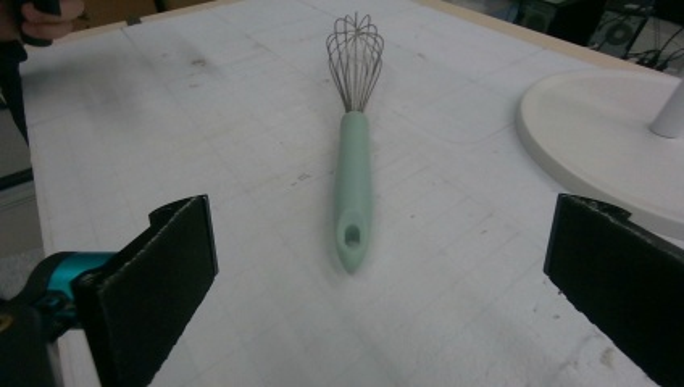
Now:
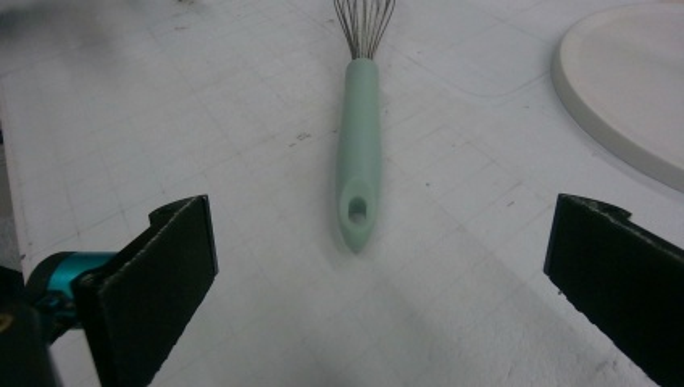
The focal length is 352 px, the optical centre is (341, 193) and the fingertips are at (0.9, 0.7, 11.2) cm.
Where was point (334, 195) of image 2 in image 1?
[332, 225]
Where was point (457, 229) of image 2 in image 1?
[438, 253]
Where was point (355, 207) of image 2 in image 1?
[350, 234]
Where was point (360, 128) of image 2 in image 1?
[354, 168]
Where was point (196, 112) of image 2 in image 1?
[208, 156]
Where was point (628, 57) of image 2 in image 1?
[577, 111]
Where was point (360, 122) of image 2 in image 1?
[354, 163]
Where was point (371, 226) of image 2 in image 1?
[364, 251]
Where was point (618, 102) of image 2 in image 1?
[570, 148]
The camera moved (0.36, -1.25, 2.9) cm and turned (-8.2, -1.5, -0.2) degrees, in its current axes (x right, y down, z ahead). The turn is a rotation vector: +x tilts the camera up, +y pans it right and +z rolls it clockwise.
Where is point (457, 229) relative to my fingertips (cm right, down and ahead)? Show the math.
Same point in image 1: (438, 253)
Lens distortion: small
Without the rotation = (438, 253) rotated by (8.2, 1.5, 0.2) degrees = (446, 203)
Shift in y = 203 - 229 = -26 px
Pixels from centre = 203 - 193 = 10 px
Depth = (focal length · move down - pixels from centre · move ahead) / shift = (352 · (-1.25) - 10 · 2.9) / (-26) = (-440 - 29) / (-26) = -469 / (-26) = 18.0 cm
Right of the camera = (x - centre x) · depth / focal length = (457 - 341) · 18.0 / 352 = 5.9 cm
Down from the camera = (y - centre y) · depth / focal length = (229 - 193) · 18.0 / 352 = 1.8 cm
Offset = (right, down, depth) - fingertips = (5.9, 1.8, 18.0) - (0.9, 0.7, 11.2) = (5.0, 1.1, 6.8) cm
Between the fingers? no
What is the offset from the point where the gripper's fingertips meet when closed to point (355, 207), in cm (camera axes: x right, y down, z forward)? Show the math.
Same point in image 1: (350, 234)
Lens distortion: small
Without the rotation = (350, 234) rotated by (8.2, 1.5, 0.2) degrees = (359, 183)
Shift in y = 183 - 207 = -24 px
Pixels from centre = 183 - 193 = -10 px
Depth = (focal length · move down - pixels from centre · move ahead) / shift = (352 · (-1.25) - (-10) · 2.9) / (-24) = (-440 - (-29)) / (-24) = -411 / (-24) = 17.1 cm
Right of the camera = (x - centre x) · depth / focal length = (355 - 341) · 17.1 / 352 = 0.7 cm
Down from the camera = (y - centre y) · depth / focal length = (207 - 193) · 17.1 / 352 = 0.7 cm
Offset = (right, down, depth) - fingertips = (0.7, 0.7, 17.1) - (0.9, 0.7, 11.2) = (-0.2, 0.0, 5.9) cm
Between the fingers? no
